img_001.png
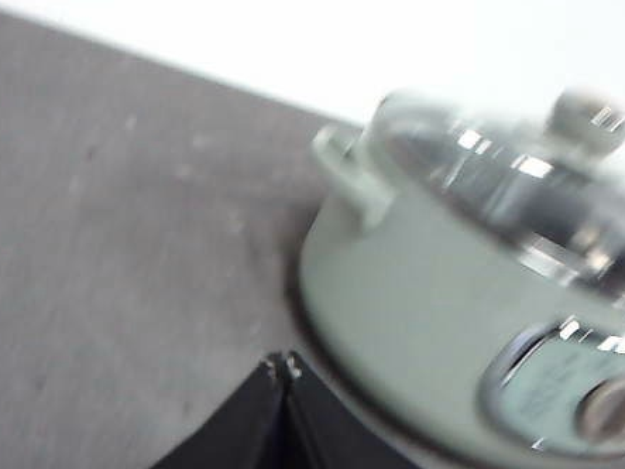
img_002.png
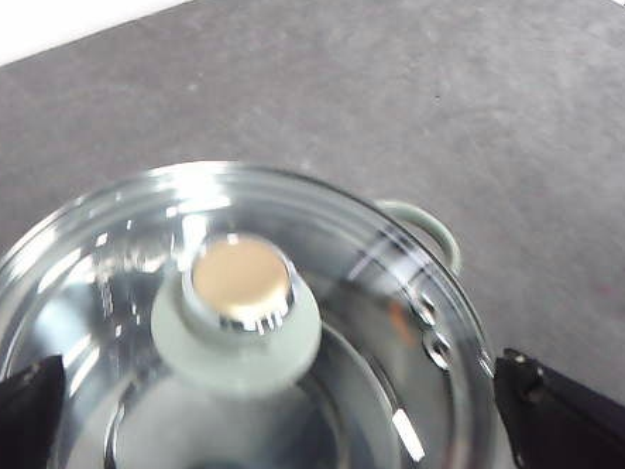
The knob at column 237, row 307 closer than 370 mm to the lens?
yes

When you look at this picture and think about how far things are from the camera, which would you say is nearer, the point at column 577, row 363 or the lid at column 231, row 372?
the lid at column 231, row 372

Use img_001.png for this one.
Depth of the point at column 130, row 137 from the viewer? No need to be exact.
about 563 mm

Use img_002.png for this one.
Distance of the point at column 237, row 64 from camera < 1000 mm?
yes

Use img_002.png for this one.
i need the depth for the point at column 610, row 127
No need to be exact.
about 685 mm

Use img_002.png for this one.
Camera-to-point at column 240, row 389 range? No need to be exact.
about 251 mm

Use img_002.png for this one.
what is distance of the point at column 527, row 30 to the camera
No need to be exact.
about 795 mm

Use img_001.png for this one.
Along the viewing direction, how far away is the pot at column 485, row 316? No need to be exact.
about 332 mm

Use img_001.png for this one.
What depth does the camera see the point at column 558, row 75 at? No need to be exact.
about 866 mm

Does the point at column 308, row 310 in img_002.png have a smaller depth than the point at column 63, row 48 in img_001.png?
yes

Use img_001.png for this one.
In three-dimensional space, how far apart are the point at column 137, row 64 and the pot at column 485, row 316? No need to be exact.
about 523 mm

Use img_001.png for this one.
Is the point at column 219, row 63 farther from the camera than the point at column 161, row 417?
yes

